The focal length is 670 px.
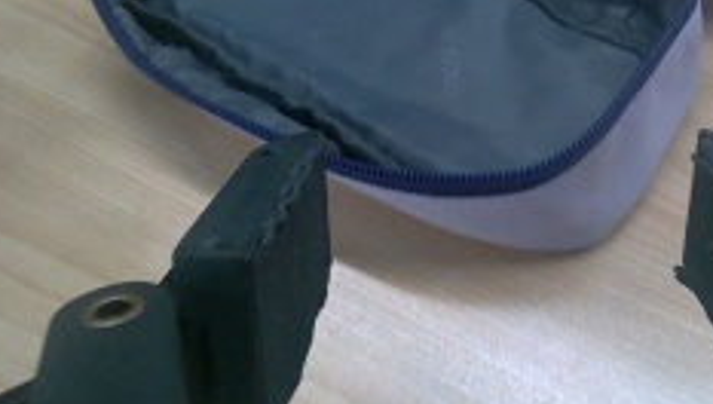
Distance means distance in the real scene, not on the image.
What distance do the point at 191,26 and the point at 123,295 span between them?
18.8cm

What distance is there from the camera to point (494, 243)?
0.192 metres

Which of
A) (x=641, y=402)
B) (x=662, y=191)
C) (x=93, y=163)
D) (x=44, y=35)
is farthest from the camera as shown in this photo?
(x=44, y=35)

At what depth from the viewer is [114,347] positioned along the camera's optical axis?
0.217 ft

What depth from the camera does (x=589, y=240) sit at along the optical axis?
179mm

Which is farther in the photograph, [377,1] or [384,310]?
[377,1]

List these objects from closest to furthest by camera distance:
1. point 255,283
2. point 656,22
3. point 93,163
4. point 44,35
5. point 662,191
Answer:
1. point 255,283
2. point 662,191
3. point 656,22
4. point 93,163
5. point 44,35

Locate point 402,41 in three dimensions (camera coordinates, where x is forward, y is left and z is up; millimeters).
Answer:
(237, -17, 58)

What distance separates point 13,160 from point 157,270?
84mm

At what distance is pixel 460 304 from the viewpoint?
185 mm

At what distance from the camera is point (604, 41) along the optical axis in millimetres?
215

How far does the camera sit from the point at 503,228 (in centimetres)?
17.1

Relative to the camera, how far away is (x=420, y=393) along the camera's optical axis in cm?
17.4

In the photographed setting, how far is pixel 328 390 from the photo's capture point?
0.596 feet

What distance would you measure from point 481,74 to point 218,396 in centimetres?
16.7

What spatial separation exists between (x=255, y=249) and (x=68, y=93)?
230mm

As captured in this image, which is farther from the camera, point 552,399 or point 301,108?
point 301,108

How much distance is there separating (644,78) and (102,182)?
0.592 feet

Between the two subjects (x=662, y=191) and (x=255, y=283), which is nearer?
(x=255, y=283)

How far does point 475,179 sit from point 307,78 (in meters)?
0.093

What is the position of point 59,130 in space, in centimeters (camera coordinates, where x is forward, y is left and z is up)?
(26.2, 10.8, 2.8)

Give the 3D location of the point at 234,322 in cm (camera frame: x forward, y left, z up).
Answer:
(7.3, 1.2, -1.2)

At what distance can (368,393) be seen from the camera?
178 millimetres
